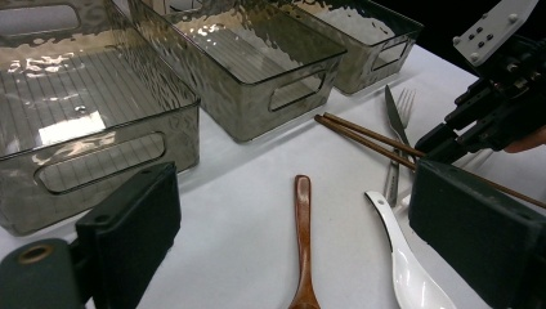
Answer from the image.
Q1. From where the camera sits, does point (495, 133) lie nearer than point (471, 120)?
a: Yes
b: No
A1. a

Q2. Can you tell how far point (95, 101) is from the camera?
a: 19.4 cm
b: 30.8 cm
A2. b

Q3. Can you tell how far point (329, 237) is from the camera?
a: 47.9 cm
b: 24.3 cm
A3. b

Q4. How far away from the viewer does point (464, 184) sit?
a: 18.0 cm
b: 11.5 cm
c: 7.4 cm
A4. c

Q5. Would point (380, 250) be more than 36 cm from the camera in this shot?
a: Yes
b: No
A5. b

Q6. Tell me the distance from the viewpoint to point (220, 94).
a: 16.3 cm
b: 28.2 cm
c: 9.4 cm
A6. b

